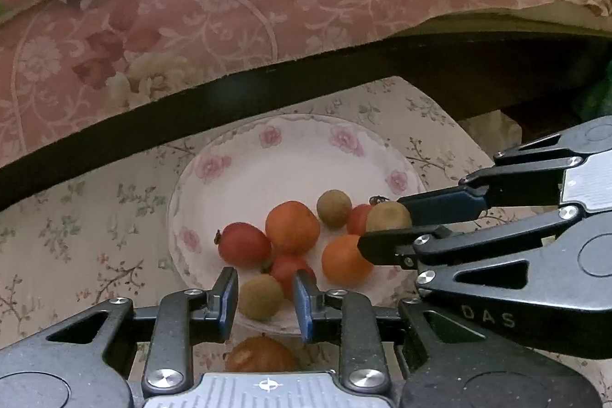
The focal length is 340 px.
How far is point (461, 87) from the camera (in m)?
0.42
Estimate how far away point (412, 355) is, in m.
0.08
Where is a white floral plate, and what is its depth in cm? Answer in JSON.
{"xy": [270, 162], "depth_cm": 28.7}
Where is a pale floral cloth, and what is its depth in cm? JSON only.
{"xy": [86, 240], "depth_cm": 26.1}
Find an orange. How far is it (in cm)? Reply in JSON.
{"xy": [343, 265], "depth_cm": 20.5}
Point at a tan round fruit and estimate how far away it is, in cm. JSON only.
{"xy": [333, 205], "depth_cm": 23.7}
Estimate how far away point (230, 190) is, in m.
0.27
